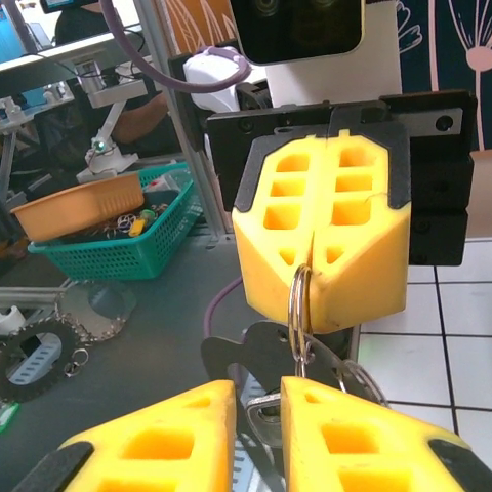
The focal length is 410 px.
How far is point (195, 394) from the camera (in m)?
0.082
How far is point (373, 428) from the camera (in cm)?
6.9
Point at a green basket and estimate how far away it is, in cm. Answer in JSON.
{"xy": [127, 241], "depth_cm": 66.3}
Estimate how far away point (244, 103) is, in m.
0.315
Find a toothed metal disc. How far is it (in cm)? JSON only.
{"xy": [25, 359], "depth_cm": 64.4}
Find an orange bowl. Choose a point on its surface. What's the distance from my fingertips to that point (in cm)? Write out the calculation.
Where the fingertips would meet: at (257, 399), depth ≈ 9.3 cm
Orange bowl: at (76, 205), depth ≈ 67.2 cm
Forward = object depth - fingertip depth = 67.2 - 9.3 = 57.9 cm
Right of the fingertips ≈ -28.9 cm
Down from the fingertips ≈ -10.9 cm
Total distance = √(forward² + right² + down²) = √(57.9² + (-28.9)² + (-10.9)²) = 65.6 cm
